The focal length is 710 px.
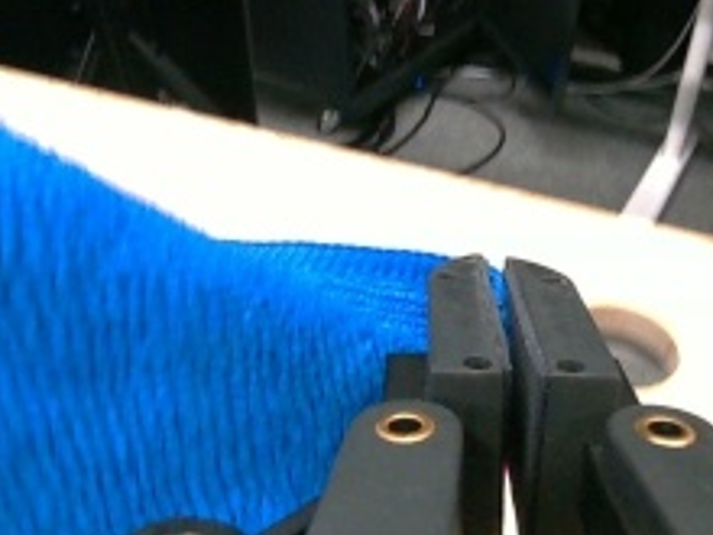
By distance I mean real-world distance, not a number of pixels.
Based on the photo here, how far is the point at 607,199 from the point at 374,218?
1194mm

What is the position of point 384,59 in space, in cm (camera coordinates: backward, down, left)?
(-166.1, -48.2, -6.9)

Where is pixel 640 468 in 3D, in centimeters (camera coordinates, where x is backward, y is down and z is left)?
(-6.2, 1.8, -2.6)

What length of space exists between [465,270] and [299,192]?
0.871 ft

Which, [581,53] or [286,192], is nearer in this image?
[286,192]

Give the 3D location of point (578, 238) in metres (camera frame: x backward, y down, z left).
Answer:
(-0.324, -0.014, -0.105)

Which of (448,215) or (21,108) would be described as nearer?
(448,215)

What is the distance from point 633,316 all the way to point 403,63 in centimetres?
150.7

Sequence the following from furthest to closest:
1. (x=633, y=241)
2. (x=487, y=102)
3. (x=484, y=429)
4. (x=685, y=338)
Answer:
(x=487, y=102)
(x=633, y=241)
(x=685, y=338)
(x=484, y=429)

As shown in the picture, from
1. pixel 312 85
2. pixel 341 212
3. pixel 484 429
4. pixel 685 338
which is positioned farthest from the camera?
pixel 312 85

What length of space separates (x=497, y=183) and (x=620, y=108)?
0.468 meters

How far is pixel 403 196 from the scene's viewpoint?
1.188 feet

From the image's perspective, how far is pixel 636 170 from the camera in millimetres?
1496

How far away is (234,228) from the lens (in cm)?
35.2

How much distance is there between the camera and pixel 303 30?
1516mm

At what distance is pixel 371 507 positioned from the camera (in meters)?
0.060

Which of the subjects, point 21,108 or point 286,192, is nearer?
point 286,192

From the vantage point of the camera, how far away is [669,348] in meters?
0.268

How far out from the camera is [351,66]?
1538 mm

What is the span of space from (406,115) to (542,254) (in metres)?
1.472

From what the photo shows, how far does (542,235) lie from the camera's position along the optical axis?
0.330 meters

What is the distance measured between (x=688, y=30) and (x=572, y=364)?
6.046 ft

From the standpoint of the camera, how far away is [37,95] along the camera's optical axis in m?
0.481
